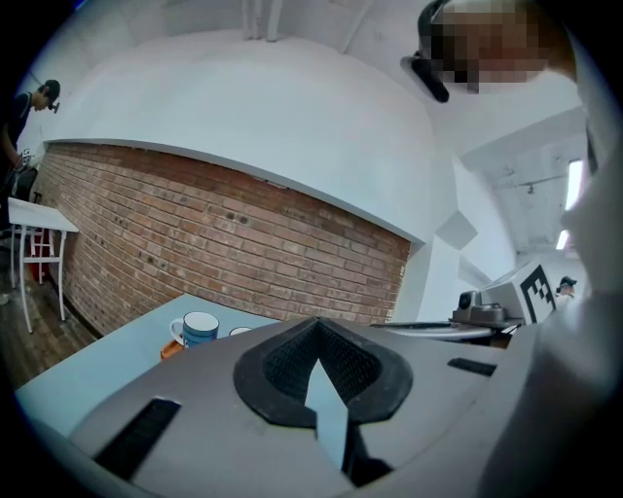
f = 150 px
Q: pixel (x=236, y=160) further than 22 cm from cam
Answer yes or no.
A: yes
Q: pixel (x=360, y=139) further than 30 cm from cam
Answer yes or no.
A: yes
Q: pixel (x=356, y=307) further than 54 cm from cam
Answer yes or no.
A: yes
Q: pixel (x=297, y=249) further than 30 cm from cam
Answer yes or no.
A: yes
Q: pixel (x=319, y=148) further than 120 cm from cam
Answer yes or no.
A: no
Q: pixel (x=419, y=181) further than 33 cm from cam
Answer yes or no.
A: yes
